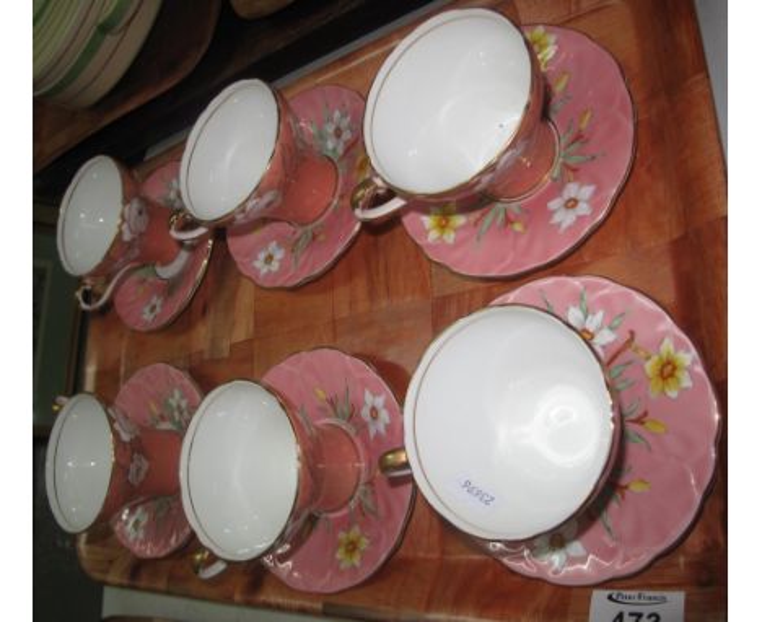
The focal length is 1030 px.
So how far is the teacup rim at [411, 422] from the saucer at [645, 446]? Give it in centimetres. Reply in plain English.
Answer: They're about 10.1 cm apart.
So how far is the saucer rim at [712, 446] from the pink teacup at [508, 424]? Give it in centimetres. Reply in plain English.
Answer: They're about 9.4 cm apart.
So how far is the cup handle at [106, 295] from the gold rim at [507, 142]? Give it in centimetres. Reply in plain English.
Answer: They're about 33.0 cm apart.
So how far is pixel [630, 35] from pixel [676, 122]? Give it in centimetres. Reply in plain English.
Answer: They're about 5.1 cm apart.
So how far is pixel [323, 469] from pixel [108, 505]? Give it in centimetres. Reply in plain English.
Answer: They're about 15.1 cm apart.
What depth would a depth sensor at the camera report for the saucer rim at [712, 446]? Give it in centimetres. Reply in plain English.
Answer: Close to 42.3 cm.
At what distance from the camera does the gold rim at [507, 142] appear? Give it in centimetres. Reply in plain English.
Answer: Its depth is about 44.4 cm.
